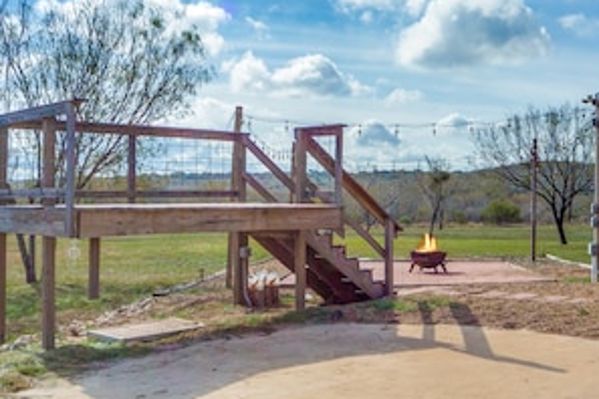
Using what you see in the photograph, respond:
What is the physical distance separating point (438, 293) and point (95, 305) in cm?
599

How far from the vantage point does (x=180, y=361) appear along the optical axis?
23.6 feet

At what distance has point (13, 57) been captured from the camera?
16.6 m

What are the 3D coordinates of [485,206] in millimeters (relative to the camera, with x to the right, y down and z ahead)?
(10927, 431, 40010)

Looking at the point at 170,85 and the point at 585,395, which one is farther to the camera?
the point at 170,85

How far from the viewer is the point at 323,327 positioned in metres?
8.73

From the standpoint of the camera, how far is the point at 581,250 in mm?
21681

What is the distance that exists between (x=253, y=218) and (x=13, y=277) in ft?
38.9

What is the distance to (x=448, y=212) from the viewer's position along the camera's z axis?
39856 millimetres

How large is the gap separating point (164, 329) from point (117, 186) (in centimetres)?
1119

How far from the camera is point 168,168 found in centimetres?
1391

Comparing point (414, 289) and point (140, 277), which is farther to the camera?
point (140, 277)

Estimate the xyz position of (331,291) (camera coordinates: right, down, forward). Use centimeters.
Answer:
(53, 144, 1101)

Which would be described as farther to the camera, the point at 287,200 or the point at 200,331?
the point at 287,200

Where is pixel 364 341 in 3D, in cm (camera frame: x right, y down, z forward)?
(74, 159, 784)

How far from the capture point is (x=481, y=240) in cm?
2646

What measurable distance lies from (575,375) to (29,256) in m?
13.7

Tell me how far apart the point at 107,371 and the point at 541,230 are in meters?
29.1

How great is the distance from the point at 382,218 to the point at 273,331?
9.90ft

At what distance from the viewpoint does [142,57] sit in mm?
17323

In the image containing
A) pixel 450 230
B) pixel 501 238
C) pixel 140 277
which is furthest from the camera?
pixel 450 230

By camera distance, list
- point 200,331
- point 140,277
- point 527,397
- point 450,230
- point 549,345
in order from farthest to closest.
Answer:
point 450,230, point 140,277, point 200,331, point 549,345, point 527,397

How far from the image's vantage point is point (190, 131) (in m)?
10.3
